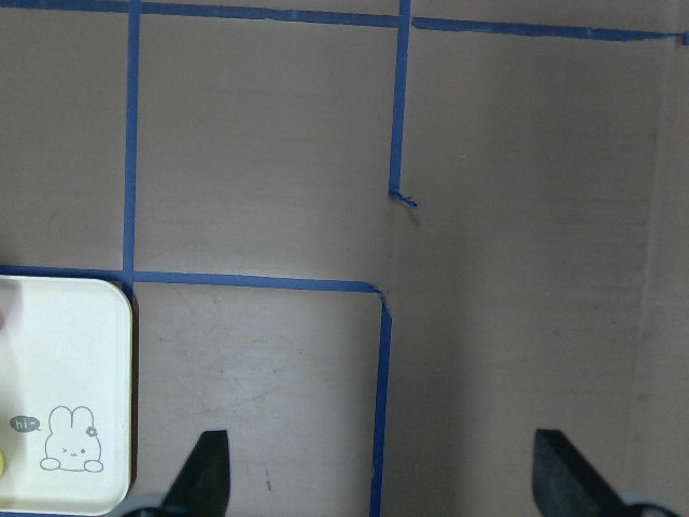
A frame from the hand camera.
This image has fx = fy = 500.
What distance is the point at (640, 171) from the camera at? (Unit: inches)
I'd say 18.0 inches.

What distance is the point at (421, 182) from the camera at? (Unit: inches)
I'd say 18.0 inches.

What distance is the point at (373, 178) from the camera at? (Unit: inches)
I'd say 17.9 inches.

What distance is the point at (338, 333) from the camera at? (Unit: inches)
I'd say 18.3 inches.

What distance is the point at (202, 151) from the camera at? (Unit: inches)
I'd say 17.8 inches.

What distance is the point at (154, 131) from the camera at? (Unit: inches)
I'd say 17.8 inches.

